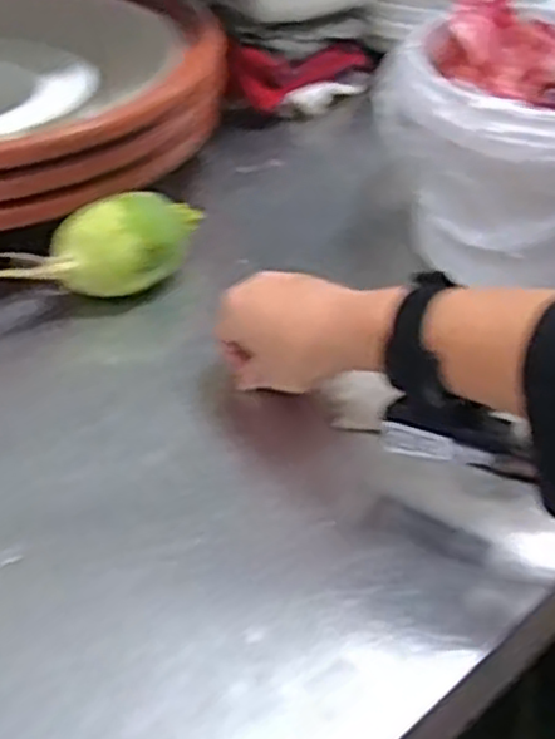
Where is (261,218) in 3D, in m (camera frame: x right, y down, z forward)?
(-0.013, -0.128, 0.747)

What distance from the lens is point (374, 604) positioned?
47.1 centimetres

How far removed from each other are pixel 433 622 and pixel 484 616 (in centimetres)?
2.7

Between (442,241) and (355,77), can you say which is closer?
(442,241)

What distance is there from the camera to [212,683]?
17.41 inches

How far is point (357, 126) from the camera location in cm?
84.3

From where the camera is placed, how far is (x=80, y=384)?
598 millimetres

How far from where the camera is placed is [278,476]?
1.768 ft

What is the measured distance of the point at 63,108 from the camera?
676 mm

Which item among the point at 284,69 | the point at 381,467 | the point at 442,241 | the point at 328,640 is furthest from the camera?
the point at 284,69

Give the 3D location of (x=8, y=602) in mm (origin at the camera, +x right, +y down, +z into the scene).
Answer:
(-132, 113, 479)

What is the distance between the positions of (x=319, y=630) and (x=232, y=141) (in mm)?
517

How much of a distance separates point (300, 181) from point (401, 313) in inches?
14.28

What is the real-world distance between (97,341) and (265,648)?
266 mm

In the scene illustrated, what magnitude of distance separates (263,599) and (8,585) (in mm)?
129

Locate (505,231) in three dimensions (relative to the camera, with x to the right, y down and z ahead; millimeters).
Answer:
(158, -96, 601)

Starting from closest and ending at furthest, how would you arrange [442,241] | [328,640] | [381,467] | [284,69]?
[328,640]
[381,467]
[442,241]
[284,69]

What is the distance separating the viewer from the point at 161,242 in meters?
0.644

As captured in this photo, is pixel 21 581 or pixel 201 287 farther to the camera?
pixel 201 287

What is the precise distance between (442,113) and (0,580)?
37.7cm

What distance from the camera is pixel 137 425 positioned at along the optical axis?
0.569 meters

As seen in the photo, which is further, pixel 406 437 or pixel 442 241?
pixel 442 241

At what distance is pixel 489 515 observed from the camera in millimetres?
514
